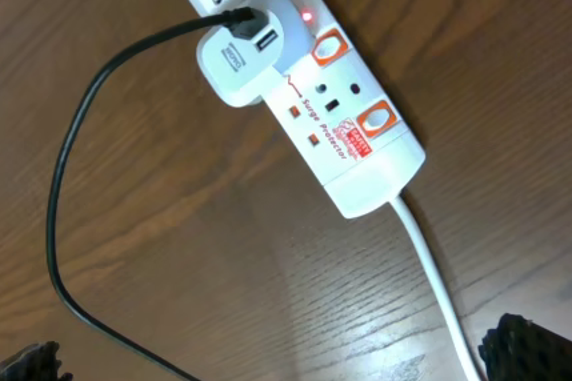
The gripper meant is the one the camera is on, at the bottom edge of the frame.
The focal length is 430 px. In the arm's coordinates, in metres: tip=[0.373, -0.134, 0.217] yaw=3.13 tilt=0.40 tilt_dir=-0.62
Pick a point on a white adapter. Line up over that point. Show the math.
White adapter: at (298, 68)
Spot straight below the gripper: (362, 201)
Offset right in the image ≈ -0.045 m
Offset up in the image ≈ 0.085 m
Image right, in the arm's axes = (cos(yaw), sin(yaw)) = (cos(3.13), sin(3.13)) = (-1.000, 0.012)
Image up, in the arm's axes = (-sin(yaw), cos(yaw)) = (-0.012, -1.000)
Move = offset right * image right + offset up * image up = -0.045 * (-1.000, 0.012) + 0.085 * (-0.012, -1.000) = (0.044, -0.086) m
Goal = tip + move = (0.373, -0.134) + (0.044, -0.086) = (0.417, -0.220) m
Distance to move = sqrt(0.044^2 + (-0.086)^2) = 0.097 m
Lined up before the move (within 0.02 m)? 0.097 >= 0.02, so no
